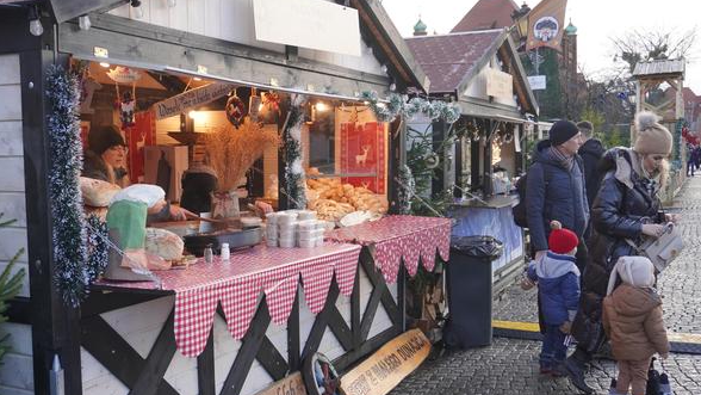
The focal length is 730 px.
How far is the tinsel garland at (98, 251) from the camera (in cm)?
359.4
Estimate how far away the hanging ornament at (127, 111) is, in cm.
652.7
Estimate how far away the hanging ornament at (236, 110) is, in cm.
680.5
